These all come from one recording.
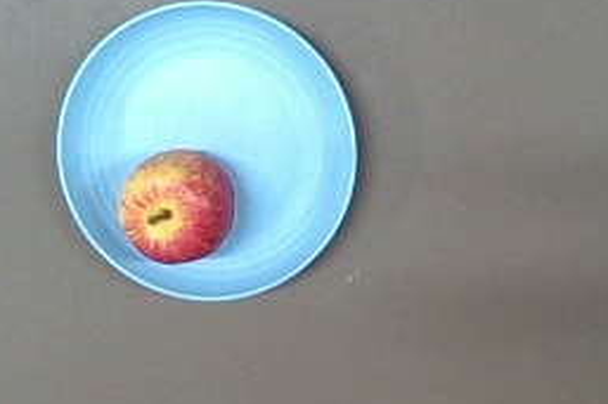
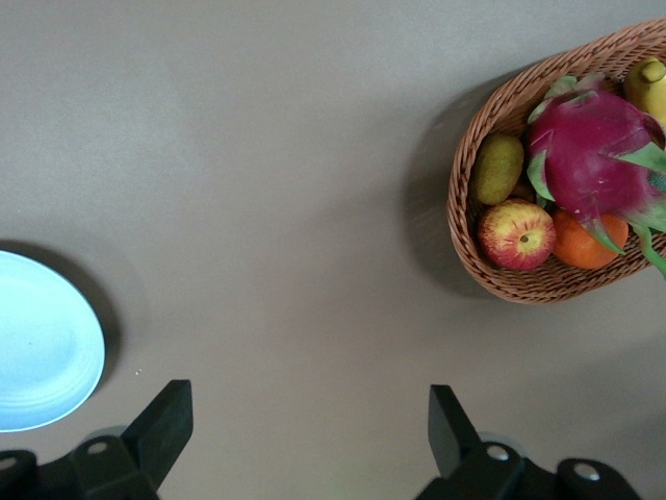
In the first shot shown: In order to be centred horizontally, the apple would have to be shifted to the right.
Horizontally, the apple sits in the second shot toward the right.
